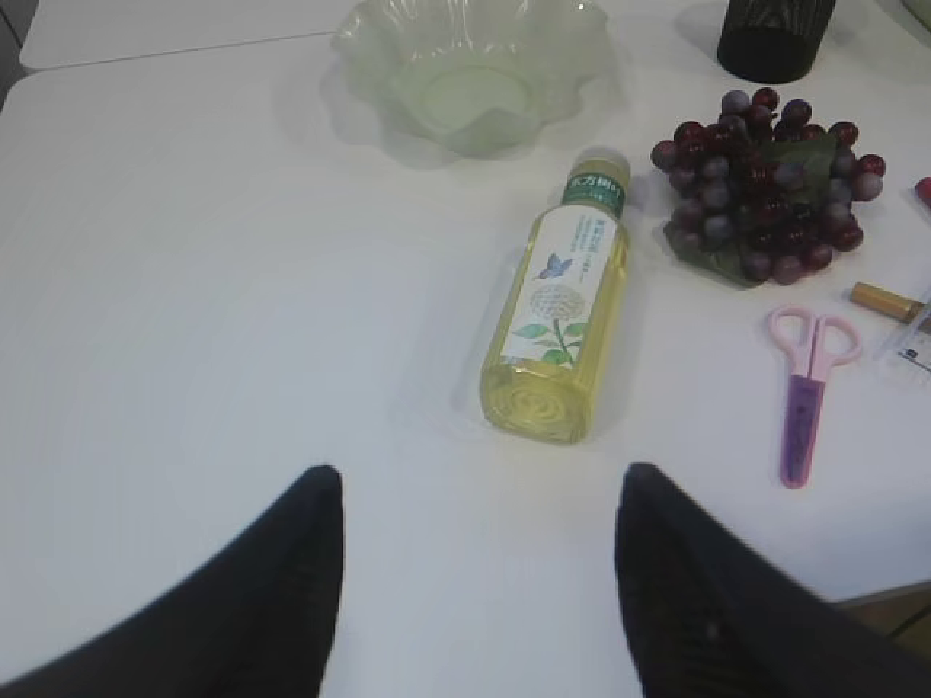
[request] Shove the scissors away from the bottle at x=547, y=352: does it go right or left in this picture?
[reply] Right
[request] If a robot asked for the rightmost of the bottle at x=547, y=352 and the scissors picked the bottle at x=547, y=352, did it make a mistake?
[reply] Yes
